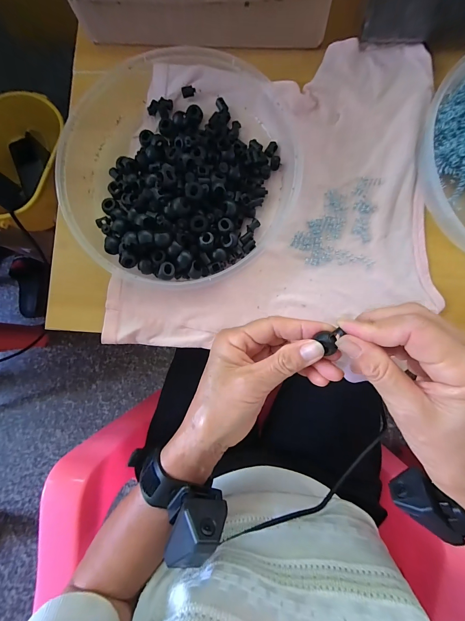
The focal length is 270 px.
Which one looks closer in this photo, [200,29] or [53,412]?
[200,29]

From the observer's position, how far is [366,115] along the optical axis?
289 millimetres

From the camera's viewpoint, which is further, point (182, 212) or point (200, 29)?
point (200, 29)

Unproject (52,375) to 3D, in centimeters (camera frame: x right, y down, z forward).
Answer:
(-54.9, 19.9, 83.3)

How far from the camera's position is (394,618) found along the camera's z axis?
7.48 inches

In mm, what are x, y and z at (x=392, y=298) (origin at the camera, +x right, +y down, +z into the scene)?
(161, -12, 276)

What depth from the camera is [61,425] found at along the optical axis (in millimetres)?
815

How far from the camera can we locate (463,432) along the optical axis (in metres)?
0.152

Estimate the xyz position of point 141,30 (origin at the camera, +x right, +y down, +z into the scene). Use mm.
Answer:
(-101, -310, 303)

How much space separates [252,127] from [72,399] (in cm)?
85.8

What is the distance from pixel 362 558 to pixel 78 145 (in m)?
0.474

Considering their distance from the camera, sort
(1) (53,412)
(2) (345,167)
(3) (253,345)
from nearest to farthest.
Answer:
(3) (253,345) → (2) (345,167) → (1) (53,412)

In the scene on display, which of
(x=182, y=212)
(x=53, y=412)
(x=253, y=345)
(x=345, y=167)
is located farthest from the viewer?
(x=53, y=412)

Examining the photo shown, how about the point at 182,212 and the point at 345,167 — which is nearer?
the point at 182,212

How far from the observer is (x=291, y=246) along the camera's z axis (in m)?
0.283

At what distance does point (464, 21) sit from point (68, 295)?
496 millimetres

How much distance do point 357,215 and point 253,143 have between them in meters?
0.132

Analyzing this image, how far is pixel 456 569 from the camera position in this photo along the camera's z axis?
284 millimetres

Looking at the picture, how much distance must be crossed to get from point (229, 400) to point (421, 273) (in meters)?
0.231

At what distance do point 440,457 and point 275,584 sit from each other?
165mm

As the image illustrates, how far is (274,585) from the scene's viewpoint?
0.214 meters

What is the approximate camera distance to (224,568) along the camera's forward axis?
0.219 m

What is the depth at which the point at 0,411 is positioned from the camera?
0.828 m
